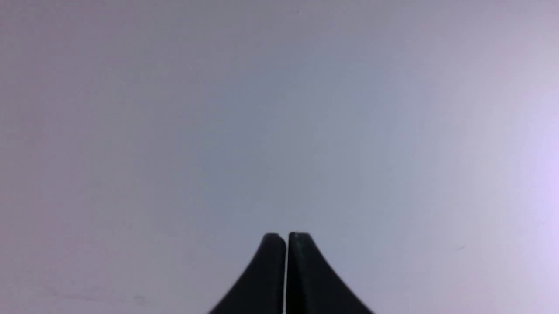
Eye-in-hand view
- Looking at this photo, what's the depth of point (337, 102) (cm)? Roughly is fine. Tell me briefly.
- The camera is separated from point (337, 102) by 32 cm.
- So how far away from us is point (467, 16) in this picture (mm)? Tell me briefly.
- The camera sees point (467, 16) at a depth of 326 mm.
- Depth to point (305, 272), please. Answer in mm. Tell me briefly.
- The camera is separated from point (305, 272) by 89 mm.
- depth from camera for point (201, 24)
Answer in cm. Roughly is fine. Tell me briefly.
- The camera is separated from point (201, 24) by 31 cm.
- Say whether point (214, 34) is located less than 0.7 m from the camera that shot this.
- yes
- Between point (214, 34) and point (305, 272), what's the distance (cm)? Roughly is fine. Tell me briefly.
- The distance of point (214, 34) from point (305, 272) is about 27 cm.
